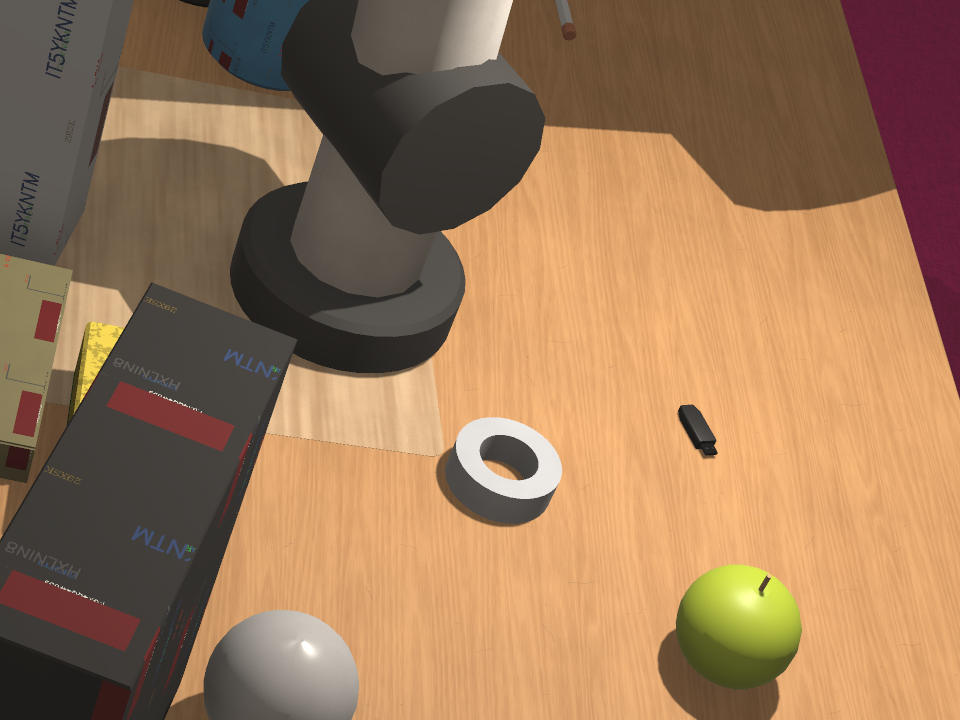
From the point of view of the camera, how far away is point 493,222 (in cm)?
123.3

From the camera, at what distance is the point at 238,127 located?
1224 mm

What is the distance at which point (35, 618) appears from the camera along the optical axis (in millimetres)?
642

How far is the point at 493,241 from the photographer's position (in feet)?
4.00

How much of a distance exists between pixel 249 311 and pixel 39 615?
1.520 feet

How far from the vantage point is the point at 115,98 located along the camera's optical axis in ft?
3.96

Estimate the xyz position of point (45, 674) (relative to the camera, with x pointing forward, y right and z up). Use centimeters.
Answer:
(63.8, -13.5, -9.8)

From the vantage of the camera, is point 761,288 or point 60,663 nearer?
point 60,663

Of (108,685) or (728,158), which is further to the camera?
(728,158)

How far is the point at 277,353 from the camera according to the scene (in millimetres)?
766

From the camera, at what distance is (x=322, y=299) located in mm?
1077

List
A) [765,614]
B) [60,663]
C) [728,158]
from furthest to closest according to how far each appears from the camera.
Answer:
[728,158], [765,614], [60,663]

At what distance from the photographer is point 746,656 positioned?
97.7cm

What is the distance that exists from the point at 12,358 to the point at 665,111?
1.810ft

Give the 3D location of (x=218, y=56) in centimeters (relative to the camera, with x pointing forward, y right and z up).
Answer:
(125.3, -15.9, 18.5)

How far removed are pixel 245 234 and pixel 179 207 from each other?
7.0 centimetres

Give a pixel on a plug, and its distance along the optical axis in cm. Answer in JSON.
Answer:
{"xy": [697, 429], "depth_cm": 113.9}

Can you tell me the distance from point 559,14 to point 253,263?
425 millimetres
